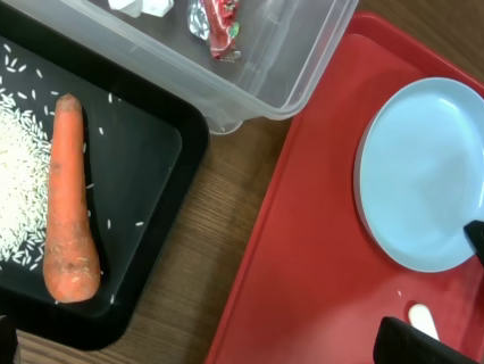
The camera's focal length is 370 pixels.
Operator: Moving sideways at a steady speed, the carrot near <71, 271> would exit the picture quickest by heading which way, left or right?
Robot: Left
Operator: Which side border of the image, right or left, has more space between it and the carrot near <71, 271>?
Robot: Right
